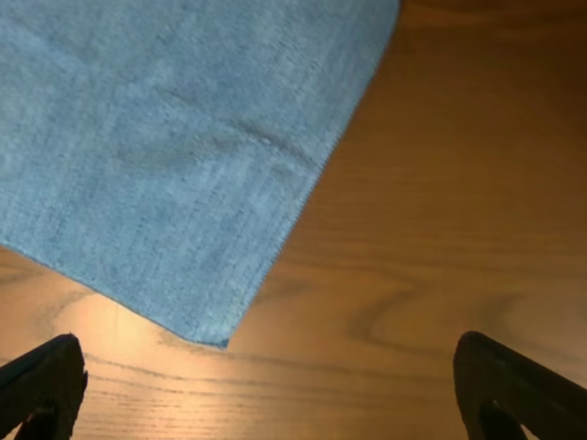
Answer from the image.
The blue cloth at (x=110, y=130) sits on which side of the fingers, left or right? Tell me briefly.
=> For alignment with the blue cloth at (x=110, y=130), the direction of travel is left.
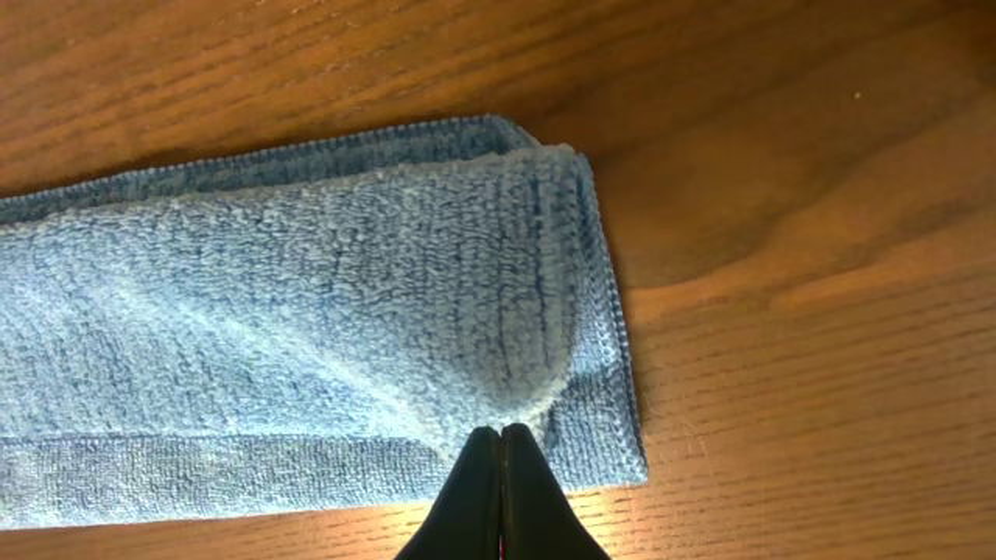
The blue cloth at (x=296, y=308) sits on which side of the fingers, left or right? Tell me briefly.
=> For alignment with the blue cloth at (x=296, y=308), the direction of travel is left.
